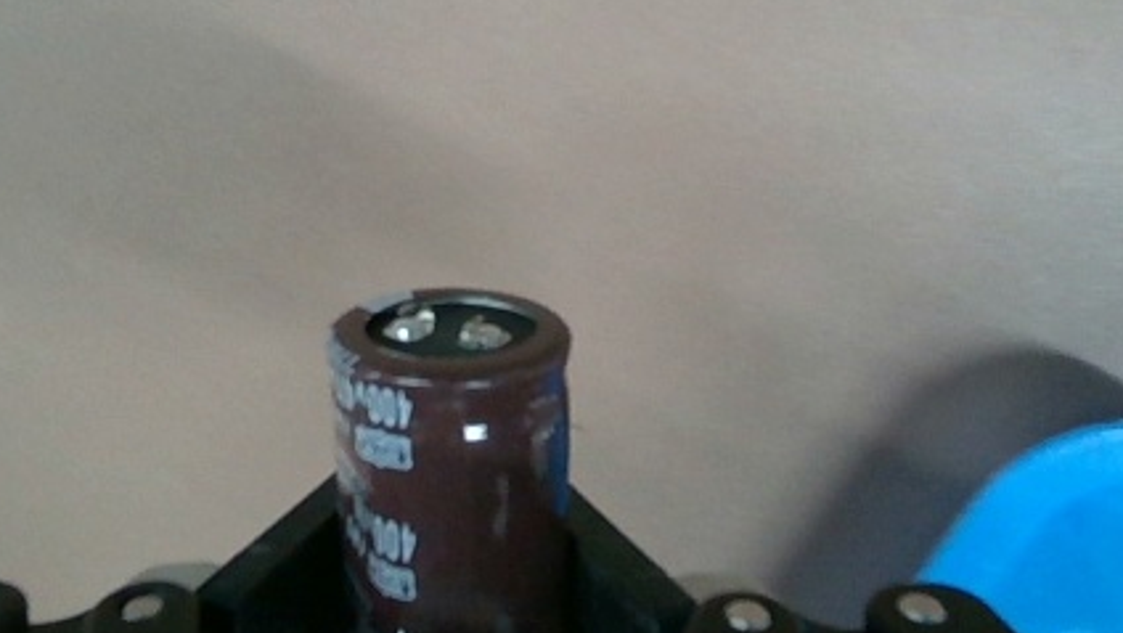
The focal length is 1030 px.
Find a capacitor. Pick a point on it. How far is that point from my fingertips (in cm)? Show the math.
Where the fingertips would meet: at (452, 552), depth: about 16.4 cm
Capacitor: at (448, 512), depth: about 11.7 cm
Ahead = object depth - fingertip depth = 11.7 - 16.4 = -4.7 cm
Right of the fingertips: about 0.3 cm
Down from the fingertips: about -2.3 cm
Straight-line distance = sqrt(ahead^2 + right^2 + down^2) = sqrt((-4.7)^2 + 0.3^2 + (-2.3)^2) = 5.2 cm
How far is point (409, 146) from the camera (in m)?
0.249
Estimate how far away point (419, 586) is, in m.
0.119
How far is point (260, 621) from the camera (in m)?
0.116
